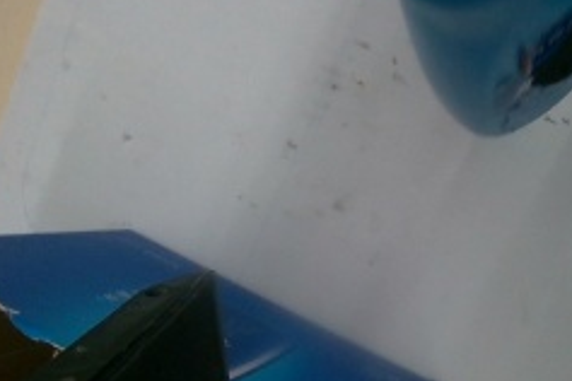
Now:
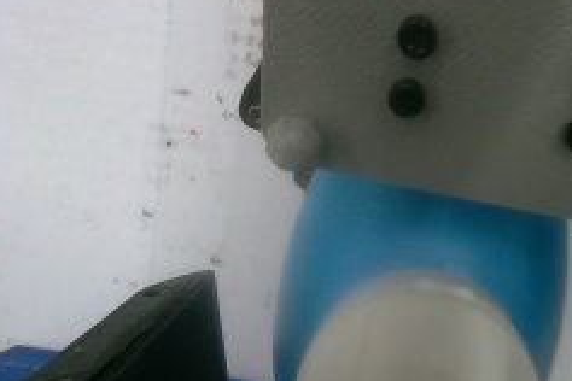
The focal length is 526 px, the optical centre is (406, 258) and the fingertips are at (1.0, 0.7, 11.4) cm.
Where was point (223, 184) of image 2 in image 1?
[371, 138]
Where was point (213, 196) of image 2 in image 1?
[358, 146]
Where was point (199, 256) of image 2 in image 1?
[324, 198]
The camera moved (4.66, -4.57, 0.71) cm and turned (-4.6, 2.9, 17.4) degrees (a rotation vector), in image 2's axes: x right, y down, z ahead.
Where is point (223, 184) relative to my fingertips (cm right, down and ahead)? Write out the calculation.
Same point in image 1: (371, 138)
Lens distortion: small
Without the rotation = (371, 138) rotated by (4.6, -2.9, -17.4) degrees = (302, 113)
Parallax in x = 302 - 223 = 79 px
Pixels from centre = 302 - 406 = -104 px
Depth = (focal length * move right - pixels from centre * move ahead) / parallax = (526 * 4.66 - (-104) * 0.71) / 79 = (2451.16 - (-73.84)) / 79 = 2525 / 79 = 32.0 cm
Right of the camera = (x - centre x) * depth / focal length = (223 - 406) * 32.0 / 526 = -11.1 cm
Down from the camera = (y - centre y) * depth / focal length = (184 - 258) * 32.0 / 526 = -4.5 cm
From the fingertips = (right, down, depth) - fingertips = (-11.1, -4.5, 32.0) - (1.0, 0.7, 11.4) = (-12.1, -5.2, 20.6) cm
Between the fingers? no
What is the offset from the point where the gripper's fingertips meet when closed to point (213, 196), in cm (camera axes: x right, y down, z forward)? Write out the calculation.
Same point in image 1: (358, 146)
Lens distortion: small
Without the rotation = (358, 146) rotated by (4.6, -2.9, -17.4) degrees = (291, 125)
Parallax in x = 291 - 213 = 78 px
Pixels from centre = 291 - 406 = -115 px
Depth = (focal length * move right - pixels from centre * move ahead) / parallax = (526 * 4.66 - (-115) * 0.71) / 78 = (2451.16 - (-81.65)) / 78 = 2532.81 / 78 = 32.5 cm
Right of the camera = (x - centre x) * depth / focal length = (213 - 406) * 32.5 / 526 = -11.9 cm
Down from the camera = (y - centre y) * depth / focal length = (196 - 258) * 32.5 / 526 = -3.8 cm
From the fingertips = (right, down, depth) - fingertips = (-11.9, -3.8, 32.5) - (1.0, 0.7, 11.4) = (-12.9, -4.5, 21.1) cm
Between the fingers? no
